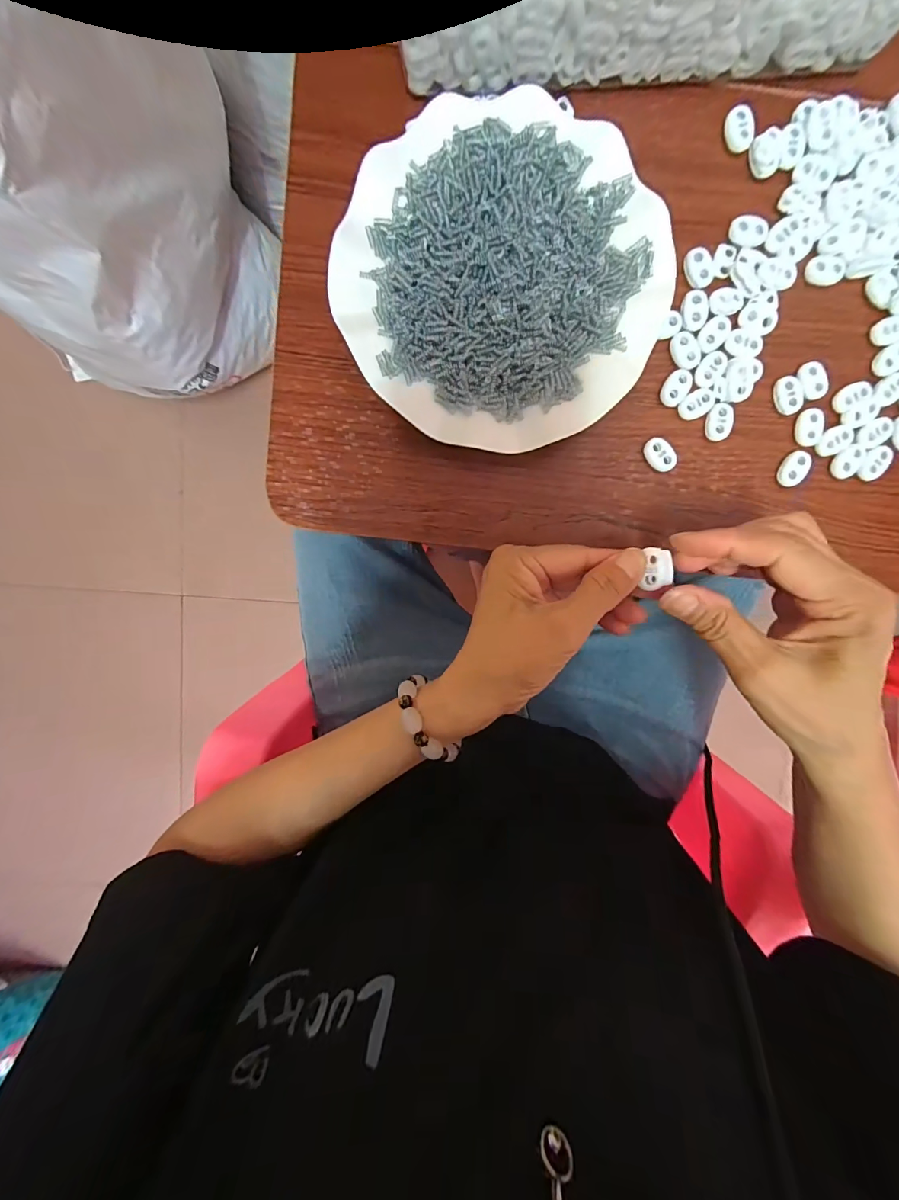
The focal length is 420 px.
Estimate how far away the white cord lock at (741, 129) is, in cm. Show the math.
Edge pixels: (739, 104), (739, 155)
Actual span ~ 3.0 cm
Apparent span = 155 - 104 = 51 px
Depth = focal length * actual span / apparent span = 420 * 3.0 / 51 = 24.7 cm
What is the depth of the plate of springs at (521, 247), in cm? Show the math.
Edge pixels: (516, 86), (516, 453)
Actual span ~ 21.6 cm
Apparent span = 453 - 86 = 367 px
Depth = focal length * actual span / apparent span = 420 * 21.6 / 367 = 24.7 cm
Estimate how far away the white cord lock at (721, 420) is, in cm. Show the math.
Edge pixels: (719, 402), (719, 442)
Actual span ~ 2.5 cm
Apparent span = 442 - 402 = 40 px
Depth = focal length * actual span / apparent span = 420 * 2.5 / 40 = 26.2 cm
